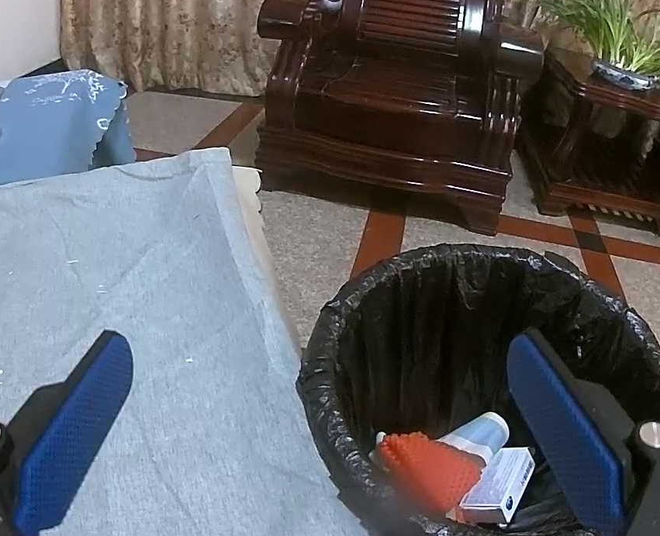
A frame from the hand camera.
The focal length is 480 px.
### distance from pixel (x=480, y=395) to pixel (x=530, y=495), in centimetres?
14.5 cm

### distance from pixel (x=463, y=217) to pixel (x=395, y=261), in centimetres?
113.6 cm

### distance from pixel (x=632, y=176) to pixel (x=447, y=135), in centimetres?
93.9 cm

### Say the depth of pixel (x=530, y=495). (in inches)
19.1 in

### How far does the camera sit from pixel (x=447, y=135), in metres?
1.324 m

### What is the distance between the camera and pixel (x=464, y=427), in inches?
21.7 in

